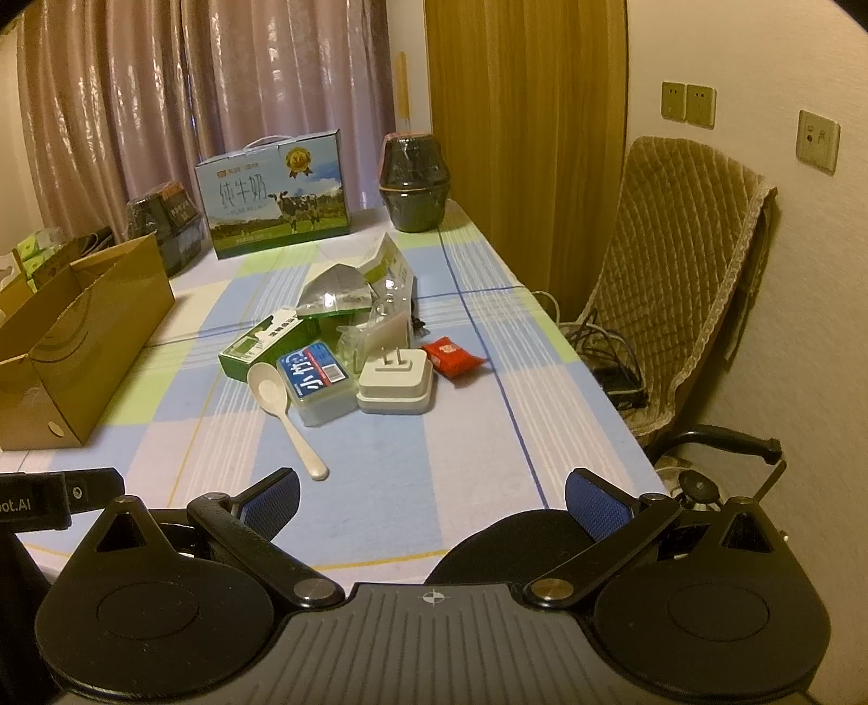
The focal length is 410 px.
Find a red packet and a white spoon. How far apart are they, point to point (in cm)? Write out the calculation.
Red packet: pixel (450, 358), depth ≈ 37.3 cm
White spoon: pixel (266, 385), depth ≈ 38.3 cm
Gap across the image ≈ 18.4 cm
Depth gap = 38.3 - 37.3 = 1.0 cm
Straight-line distance = sqrt(gap across the image^2 + depth gap^2) = sqrt(18.4^2 + 1.0^2) = 18.4 cm
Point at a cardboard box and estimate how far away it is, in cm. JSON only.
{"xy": [275, 192], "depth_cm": 64.8}
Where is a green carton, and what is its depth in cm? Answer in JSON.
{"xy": [281, 334], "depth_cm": 42.0}
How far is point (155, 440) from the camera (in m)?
0.337
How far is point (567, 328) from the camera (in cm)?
91.2
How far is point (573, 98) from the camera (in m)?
0.756
